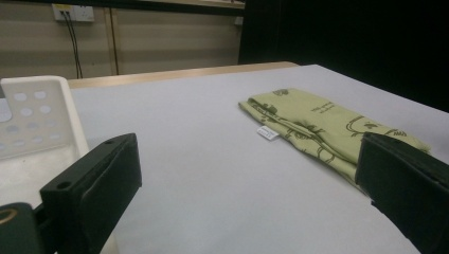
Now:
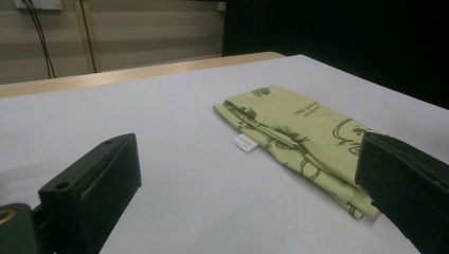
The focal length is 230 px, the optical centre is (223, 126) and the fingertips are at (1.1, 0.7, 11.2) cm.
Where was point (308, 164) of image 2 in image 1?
[324, 151]
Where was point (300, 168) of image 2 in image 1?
[317, 153]
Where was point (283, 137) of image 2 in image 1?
[301, 128]
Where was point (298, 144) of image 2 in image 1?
[314, 134]
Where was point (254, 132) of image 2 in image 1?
[276, 125]
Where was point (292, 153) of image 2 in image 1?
[310, 142]
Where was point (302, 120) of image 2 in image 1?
[318, 115]
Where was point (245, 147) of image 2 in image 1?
[268, 136]
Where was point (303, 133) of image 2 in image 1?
[319, 126]
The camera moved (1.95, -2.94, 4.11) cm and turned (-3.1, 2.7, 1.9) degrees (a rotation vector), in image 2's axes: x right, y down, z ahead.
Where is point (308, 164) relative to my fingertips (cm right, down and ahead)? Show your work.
Same point in image 1: (324, 151)
Lens distortion: small
With the camera's turn undone = (324, 151) rotated by (3.1, -2.7, -1.9) degrees = (312, 135)
Shift in y = 135 - 164 = -29 px
Pixels from centre = 135 - 126 = 9 px
Depth = (focal length * move down - pixels from centre * move ahead) / shift = (230 * (-2.94) - 9 * 4.11) / (-29) = (-676.2 - 36.99) / (-29) = -713.19 / (-29) = 24.6 cm
Right of the camera = (x - centre x) * depth / focal length = (308 - 223) * 24.6 / 230 = 9.1 cm
Down from the camera = (y - centre y) * depth / focal length = (164 - 126) * 24.6 / 230 = 4.1 cm
From the fingertips = (right, down, depth) - fingertips = (9.1, 4.1, 24.6) - (1.1, 0.7, 11.2) = (8.0, 3.4, 13.4) cm
Would closing now pinch that exact spot? no
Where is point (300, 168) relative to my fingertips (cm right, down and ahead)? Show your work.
Same point in image 1: (317, 153)
Lens distortion: small
With the camera's turn undone = (317, 153) rotated by (3.1, -2.7, -1.9) degrees = (305, 137)
Shift in y = 137 - 168 = -31 px
Pixels from centre = 137 - 126 = 11 px
Depth = (focal length * move down - pixels from centre * move ahead) / shift = (230 * (-2.94) - 11 * 4.11) / (-31) = (-676.2 - 45.21) / (-31) = -721.41 / (-31) = 23.3 cm
Right of the camera = (x - centre x) * depth / focal length = (300 - 223) * 23.3 / 230 = 7.8 cm
Down from the camera = (y - centre y) * depth / focal length = (168 - 126) * 23.3 / 230 = 4.3 cm
From the fingertips = (right, down, depth) - fingertips = (7.8, 4.3, 23.3) - (1.1, 0.7, 11.2) = (6.7, 3.6, 12.1) cm
Would closing now pinch that exact spot? no
